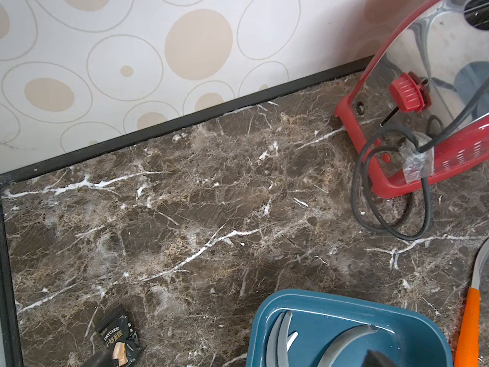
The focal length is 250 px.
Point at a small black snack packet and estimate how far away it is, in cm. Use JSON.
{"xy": [115, 329], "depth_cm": 35.8}
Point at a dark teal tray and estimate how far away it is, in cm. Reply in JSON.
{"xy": [408, 338], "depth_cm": 35.6}
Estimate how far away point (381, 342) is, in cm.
37.2
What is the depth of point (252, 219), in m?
0.417
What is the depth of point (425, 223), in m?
0.325
